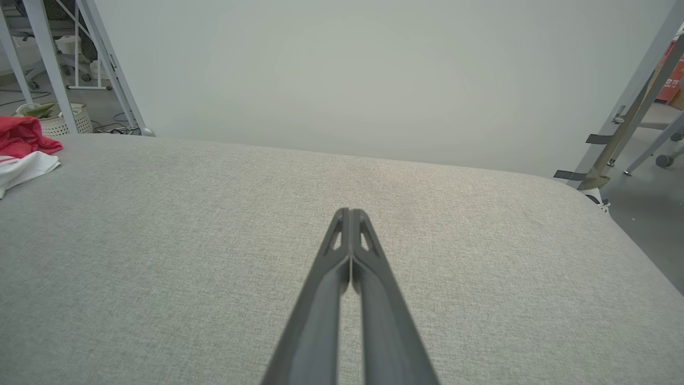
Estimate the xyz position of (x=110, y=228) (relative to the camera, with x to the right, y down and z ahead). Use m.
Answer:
(-0.263, 0.041, 0.289)

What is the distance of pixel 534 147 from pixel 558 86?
13.3 centimetres

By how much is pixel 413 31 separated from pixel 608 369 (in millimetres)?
540

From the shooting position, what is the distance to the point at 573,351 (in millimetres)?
208

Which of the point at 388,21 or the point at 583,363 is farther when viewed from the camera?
the point at 388,21

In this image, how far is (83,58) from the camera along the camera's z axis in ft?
6.20

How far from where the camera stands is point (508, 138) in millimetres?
567

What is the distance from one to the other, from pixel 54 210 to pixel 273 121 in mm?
459

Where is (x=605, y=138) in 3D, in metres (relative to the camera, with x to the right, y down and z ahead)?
(0.550, -0.111, 0.522)

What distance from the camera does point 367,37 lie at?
0.51m

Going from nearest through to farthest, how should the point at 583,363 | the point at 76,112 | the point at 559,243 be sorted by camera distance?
the point at 583,363, the point at 559,243, the point at 76,112

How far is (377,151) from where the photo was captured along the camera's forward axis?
659 mm

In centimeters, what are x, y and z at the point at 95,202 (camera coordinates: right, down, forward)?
(-31.6, 1.4, 32.4)

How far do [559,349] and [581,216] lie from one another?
0.24 meters

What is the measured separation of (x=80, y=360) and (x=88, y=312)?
1.63 inches

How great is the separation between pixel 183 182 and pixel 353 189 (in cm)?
23.9

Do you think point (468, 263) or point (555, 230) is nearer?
point (468, 263)

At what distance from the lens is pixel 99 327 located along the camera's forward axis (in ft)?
0.68

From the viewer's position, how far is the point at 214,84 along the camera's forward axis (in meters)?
0.65

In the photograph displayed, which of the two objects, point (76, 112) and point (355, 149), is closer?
point (355, 149)

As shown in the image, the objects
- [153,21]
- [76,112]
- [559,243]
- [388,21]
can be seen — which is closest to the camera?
[559,243]

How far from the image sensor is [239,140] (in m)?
0.74

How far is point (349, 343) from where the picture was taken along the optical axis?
0.20 metres
